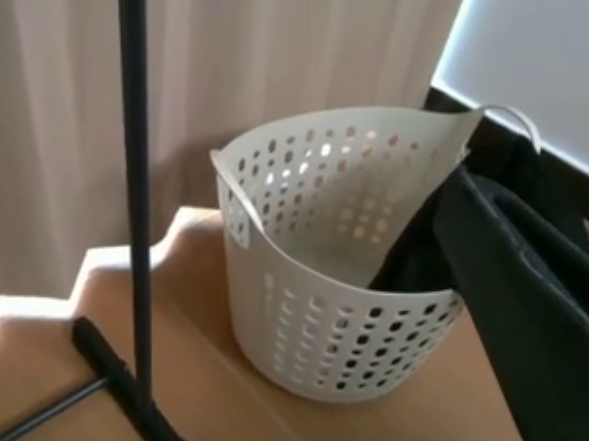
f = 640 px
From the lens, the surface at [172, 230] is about 122 centimeters away.
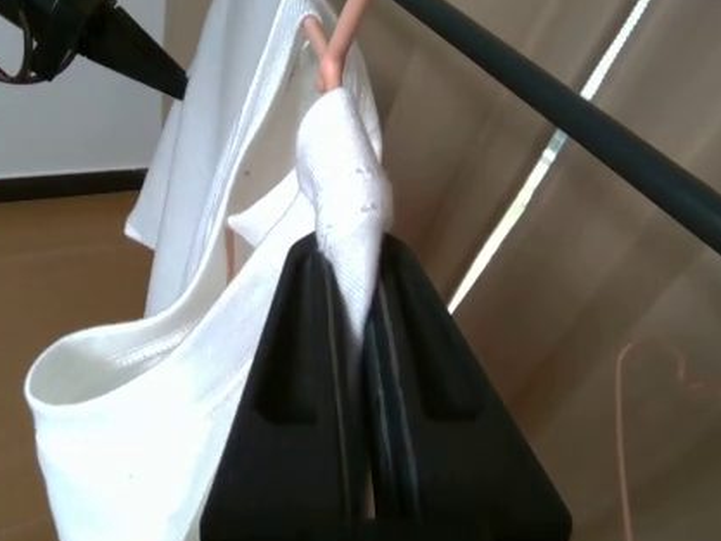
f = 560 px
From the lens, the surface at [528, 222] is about 71 centimeters away.
